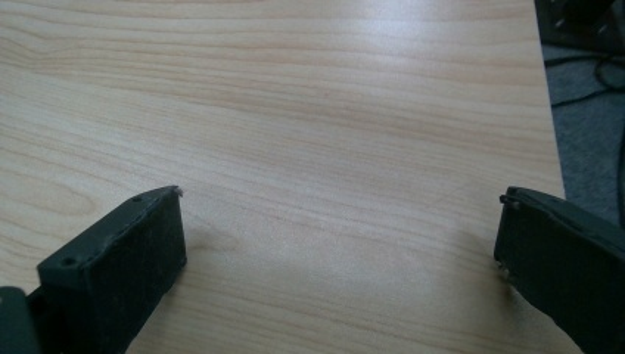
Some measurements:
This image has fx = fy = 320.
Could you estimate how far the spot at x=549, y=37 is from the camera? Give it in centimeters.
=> 122.7 cm
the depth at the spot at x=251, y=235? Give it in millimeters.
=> 106 mm
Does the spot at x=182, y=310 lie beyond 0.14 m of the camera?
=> nope
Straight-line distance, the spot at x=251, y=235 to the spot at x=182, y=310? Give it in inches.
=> 1.2 in
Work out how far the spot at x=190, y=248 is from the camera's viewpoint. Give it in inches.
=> 4.1 in
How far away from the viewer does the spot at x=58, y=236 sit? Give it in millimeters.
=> 104 mm
